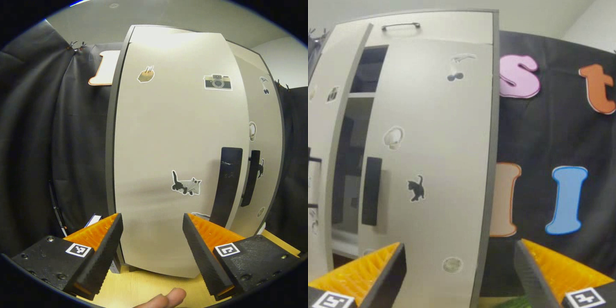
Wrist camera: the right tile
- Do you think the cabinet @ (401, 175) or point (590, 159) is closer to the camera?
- It's the cabinet @ (401, 175).
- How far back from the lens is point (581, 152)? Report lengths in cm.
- I'd say 81.8cm.
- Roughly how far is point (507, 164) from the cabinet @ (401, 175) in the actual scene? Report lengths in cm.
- Roughly 47.8cm.
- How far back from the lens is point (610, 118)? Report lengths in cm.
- The depth is 83.1cm.
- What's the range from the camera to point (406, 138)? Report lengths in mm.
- About 458mm.
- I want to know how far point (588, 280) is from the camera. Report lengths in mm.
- I'd say 82mm.
